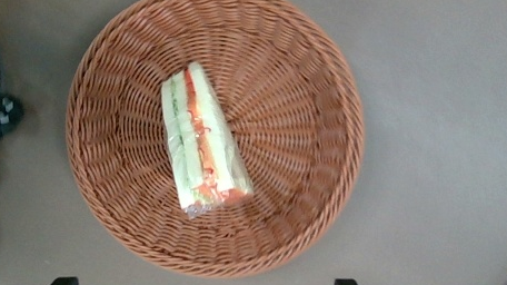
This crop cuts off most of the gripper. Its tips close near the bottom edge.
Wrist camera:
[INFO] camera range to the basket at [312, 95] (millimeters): 451
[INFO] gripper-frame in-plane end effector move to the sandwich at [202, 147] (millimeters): left by 21, then up by 16
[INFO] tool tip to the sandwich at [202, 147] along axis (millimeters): 217
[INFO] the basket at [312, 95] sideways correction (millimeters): right by 88
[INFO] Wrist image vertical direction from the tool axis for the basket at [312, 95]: up
